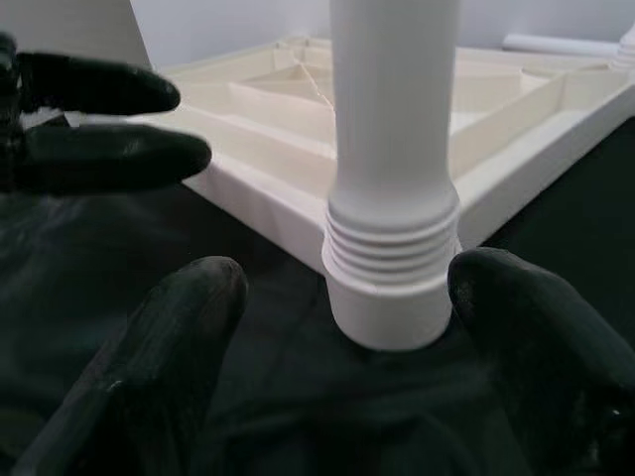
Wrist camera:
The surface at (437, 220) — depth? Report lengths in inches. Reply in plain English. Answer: I'd say 4.5 inches.
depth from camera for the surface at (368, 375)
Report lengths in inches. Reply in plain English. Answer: The surface at (368, 375) sits about 5.4 inches away.
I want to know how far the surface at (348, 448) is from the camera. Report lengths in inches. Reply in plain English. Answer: 4.7 inches from the camera.
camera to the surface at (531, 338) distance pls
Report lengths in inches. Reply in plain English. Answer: Somewhere near 2.7 inches.
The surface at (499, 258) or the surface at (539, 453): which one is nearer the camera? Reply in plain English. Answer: It's the surface at (539, 453).
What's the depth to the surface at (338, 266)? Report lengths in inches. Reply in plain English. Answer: Depth: 5.2 inches.
